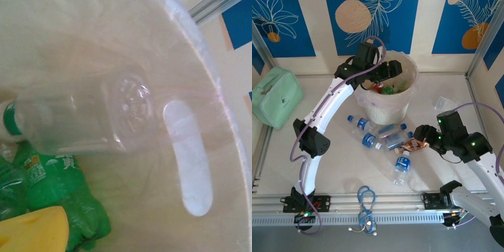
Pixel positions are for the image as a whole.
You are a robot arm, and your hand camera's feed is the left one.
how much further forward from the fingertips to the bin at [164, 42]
Approximately 11.0 cm.
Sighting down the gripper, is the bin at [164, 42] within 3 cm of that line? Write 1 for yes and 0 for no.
0
